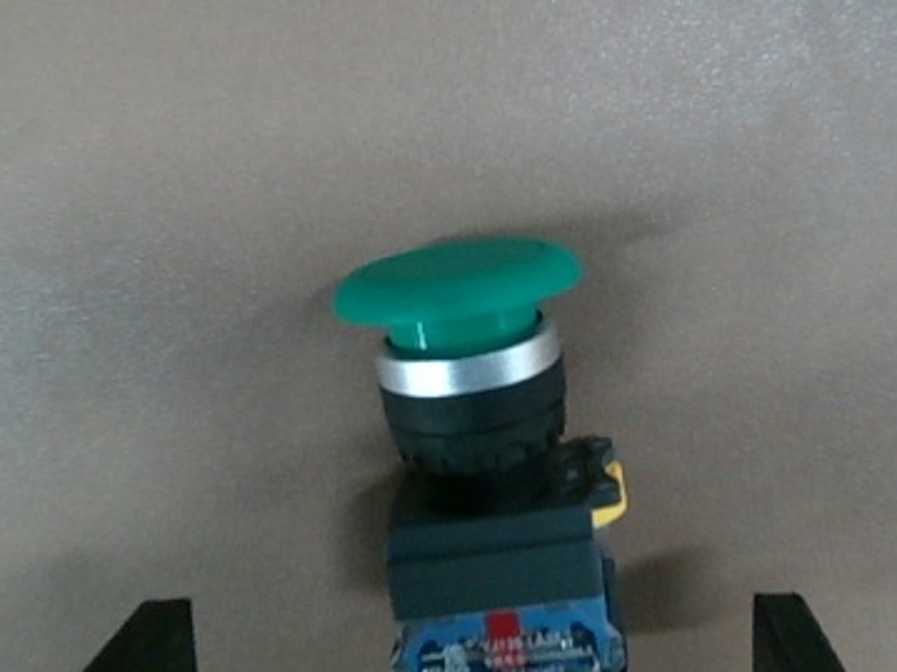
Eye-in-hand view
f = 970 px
- Estimate the distance from the camera to the button at (x=463, y=316).
- 14.1cm
- For the fingers to point straight at the button at (x=463, y=316), how much horizontal and vertical travel is needed?
- 0.0cm left / 5.4cm up
